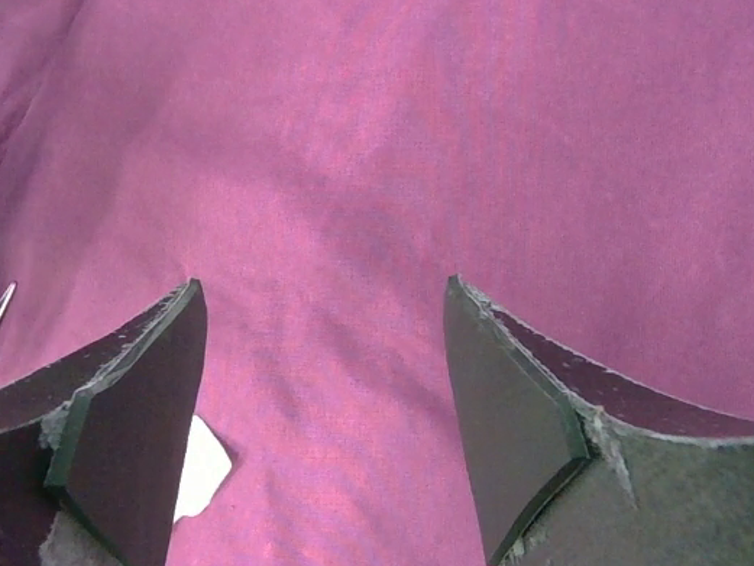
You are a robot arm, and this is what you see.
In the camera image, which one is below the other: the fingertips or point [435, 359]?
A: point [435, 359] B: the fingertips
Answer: A
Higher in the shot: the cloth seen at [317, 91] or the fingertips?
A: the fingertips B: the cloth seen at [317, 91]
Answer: B
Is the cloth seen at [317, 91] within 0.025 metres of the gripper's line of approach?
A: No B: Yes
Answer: A
